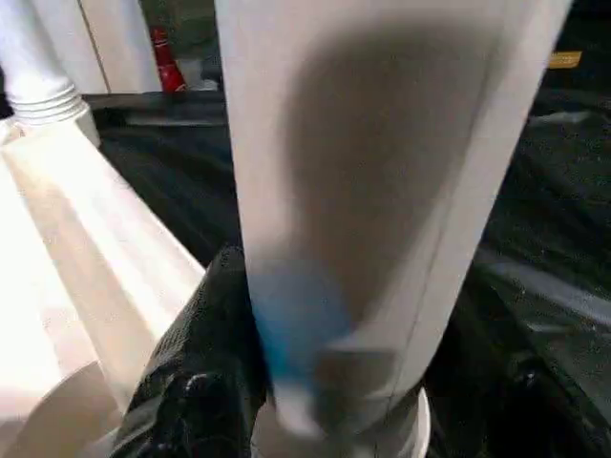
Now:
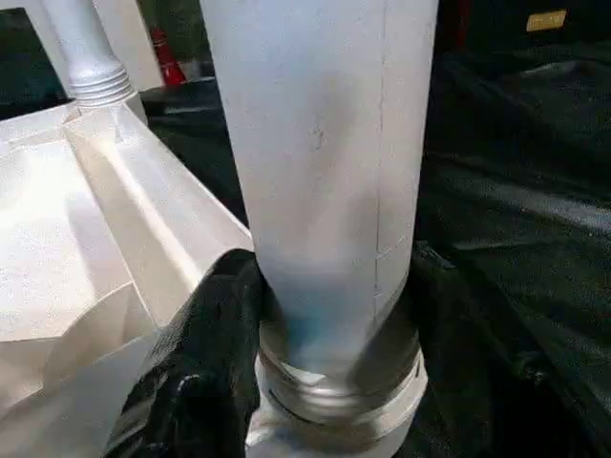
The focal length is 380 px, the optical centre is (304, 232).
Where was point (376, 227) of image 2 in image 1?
moved
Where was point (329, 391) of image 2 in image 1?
out of view
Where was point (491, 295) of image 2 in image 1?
on the gripper
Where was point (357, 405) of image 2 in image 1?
out of view
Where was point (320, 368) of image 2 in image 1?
out of view
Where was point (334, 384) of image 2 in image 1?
out of view
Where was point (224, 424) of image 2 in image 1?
on the gripper
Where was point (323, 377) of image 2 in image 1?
out of view
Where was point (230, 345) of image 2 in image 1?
on the gripper
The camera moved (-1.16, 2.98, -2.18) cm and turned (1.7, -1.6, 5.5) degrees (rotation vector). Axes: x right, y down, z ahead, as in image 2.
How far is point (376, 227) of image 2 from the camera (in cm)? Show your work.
In image 1: it moved, so can't triangulate
Depth ≈ 6.3 cm
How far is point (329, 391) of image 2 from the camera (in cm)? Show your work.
In image 1: out of view, so can't triangulate
Depth ≈ 8.0 cm
